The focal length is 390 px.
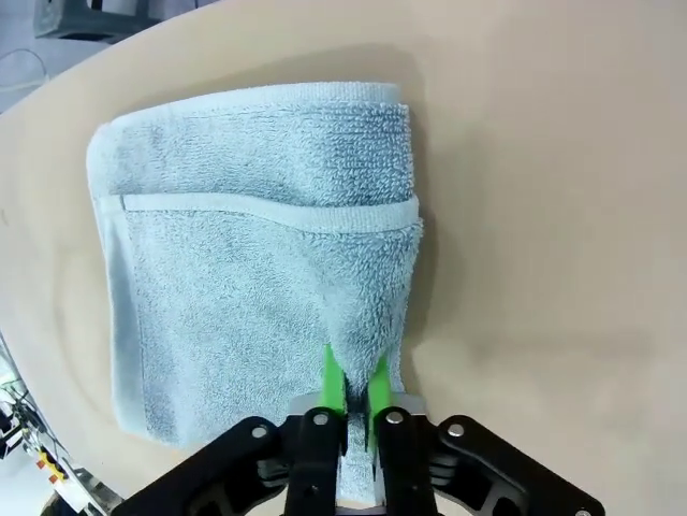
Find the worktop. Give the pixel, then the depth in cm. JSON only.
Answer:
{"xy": [537, 215], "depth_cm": 12.0}

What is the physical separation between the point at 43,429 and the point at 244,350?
198.8 cm

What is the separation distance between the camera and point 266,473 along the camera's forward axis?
98 mm

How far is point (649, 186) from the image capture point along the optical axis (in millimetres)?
99

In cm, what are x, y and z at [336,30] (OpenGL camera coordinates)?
(-0.3, 8.3, -11.9)

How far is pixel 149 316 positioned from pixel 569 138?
0.692 feet

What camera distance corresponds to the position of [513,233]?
12.6 cm

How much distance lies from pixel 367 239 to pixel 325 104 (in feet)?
0.148

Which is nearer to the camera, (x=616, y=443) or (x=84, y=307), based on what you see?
(x=616, y=443)

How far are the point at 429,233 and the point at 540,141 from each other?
5.2 centimetres

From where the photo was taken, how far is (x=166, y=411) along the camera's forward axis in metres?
0.206

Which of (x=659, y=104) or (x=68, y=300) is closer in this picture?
(x=659, y=104)

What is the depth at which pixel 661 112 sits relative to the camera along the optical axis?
0.088 m

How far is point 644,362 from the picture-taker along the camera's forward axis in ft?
0.398

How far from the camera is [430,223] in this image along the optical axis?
0.448 feet

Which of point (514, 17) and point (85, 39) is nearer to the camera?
point (514, 17)

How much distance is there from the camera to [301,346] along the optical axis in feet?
0.536

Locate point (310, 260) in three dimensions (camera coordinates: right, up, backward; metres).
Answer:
(-0.012, 0.002, -0.134)
